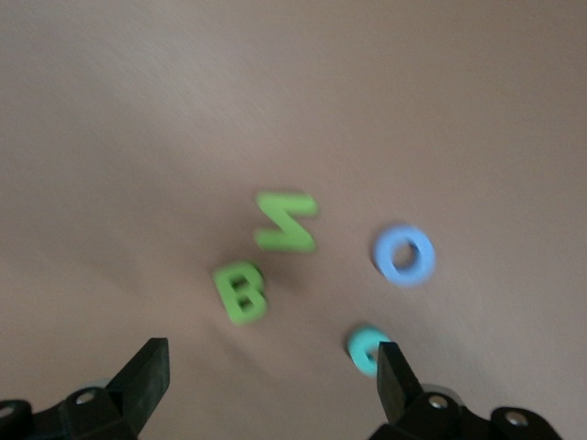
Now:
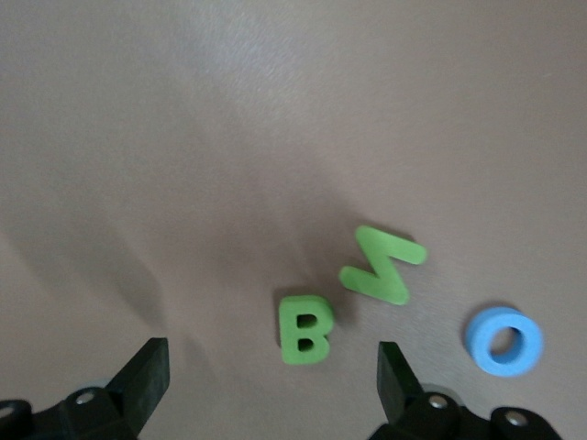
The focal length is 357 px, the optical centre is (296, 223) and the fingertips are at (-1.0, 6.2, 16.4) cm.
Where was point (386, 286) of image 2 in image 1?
[291, 236]
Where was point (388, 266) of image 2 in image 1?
[287, 220]
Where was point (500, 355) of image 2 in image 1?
[405, 268]
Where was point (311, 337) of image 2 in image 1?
[248, 296]
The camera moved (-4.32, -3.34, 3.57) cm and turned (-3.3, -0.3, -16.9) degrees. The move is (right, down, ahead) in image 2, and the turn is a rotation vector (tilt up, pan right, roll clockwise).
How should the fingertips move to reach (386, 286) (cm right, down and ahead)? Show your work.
In image 1: (291, 236)
Lens distortion: small
With the camera's turn undone = (291, 236) rotated by (3.3, 0.3, 16.9) degrees = (292, 214)
Disparity in x = 292 - 386 = -94 px
Pixels from centre = 292 - 296 = -4 px
Depth = (focal length * move right - pixels from centre * move ahead) / disparity = (357 * (-4.32) - (-4) * 3.57) / (-94) = (-1542.24 - (-14.28)) / (-94) = -1527.96 / (-94) = 16.3 cm
Right of the camera = (x - centre x) * depth / focal length = (386 - 296) * 16.3 / 357 = 4.1 cm
Down from the camera = (y - centre y) * depth / focal length = (286 - 223) * 16.3 / 357 = 2.9 cm
From the fingertips = (right, down, depth) - fingertips = (4.1, 2.9, 16.3) - (-1.0, 6.2, 16.4) = (5.1, -3.3, -0.1) cm
Would the fingertips close on that exact spot? no
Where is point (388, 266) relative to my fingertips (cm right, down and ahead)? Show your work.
In image 1: (287, 220)
Lens distortion: small
With the camera's turn undone = (287, 220) rotated by (3.3, 0.3, 16.9) degrees = (293, 197)
Disparity in x = 293 - 388 = -95 px
Pixels from centre = 293 - 296 = -3 px
Depth = (focal length * move right - pixels from centre * move ahead) / disparity = (357 * (-4.32) - (-3) * 3.57) / (-95) = (-1542.24 - (-10.71)) / (-95) = -1531.53 / (-95) = 16.1 cm
Right of the camera = (x - centre x) * depth / focal length = (388 - 296) * 16.1 / 357 = 4.1 cm
Down from the camera = (y - centre y) * depth / focal length = (266 - 223) * 16.1 / 357 = 1.9 cm
From the fingertips = (right, down, depth) - fingertips = (4.1, 1.9, 16.1) - (-1.0, 6.2, 16.4) = (5.1, -4.3, -0.3) cm
Would the fingertips close on that exact spot? no
